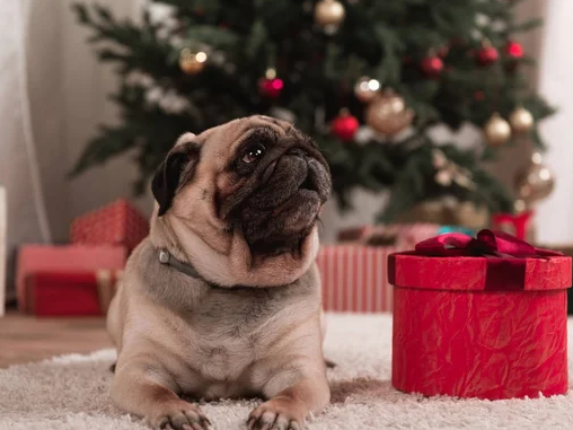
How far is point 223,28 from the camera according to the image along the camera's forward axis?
344cm

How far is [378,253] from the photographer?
10.8ft

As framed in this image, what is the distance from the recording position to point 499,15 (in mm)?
3859

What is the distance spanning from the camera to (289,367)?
149cm

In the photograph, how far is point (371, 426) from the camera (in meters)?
1.32

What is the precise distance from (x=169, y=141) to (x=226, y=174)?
218 cm

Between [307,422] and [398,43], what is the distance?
7.57 feet

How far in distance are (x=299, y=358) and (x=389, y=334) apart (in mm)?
1120

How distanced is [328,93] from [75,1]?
1605 mm

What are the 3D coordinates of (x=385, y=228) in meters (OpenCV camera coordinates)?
(0.44, 0.06, 3.66)

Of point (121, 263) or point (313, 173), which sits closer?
point (313, 173)

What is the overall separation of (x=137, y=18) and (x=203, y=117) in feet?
4.07

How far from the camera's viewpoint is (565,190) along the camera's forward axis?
4.69 metres

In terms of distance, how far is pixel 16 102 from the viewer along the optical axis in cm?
384

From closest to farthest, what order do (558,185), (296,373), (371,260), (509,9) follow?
(296,373), (371,260), (509,9), (558,185)

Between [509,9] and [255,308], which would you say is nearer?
[255,308]

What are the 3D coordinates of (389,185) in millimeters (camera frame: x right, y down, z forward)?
(464, -132, 3677)

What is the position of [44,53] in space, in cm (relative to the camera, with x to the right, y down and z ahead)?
(-128, -85, 429)

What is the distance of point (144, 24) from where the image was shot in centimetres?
383

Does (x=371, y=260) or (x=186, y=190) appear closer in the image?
(x=186, y=190)

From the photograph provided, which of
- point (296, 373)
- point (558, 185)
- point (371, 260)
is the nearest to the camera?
point (296, 373)

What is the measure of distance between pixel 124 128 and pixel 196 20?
22.9 inches

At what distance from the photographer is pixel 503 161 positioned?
5066 millimetres
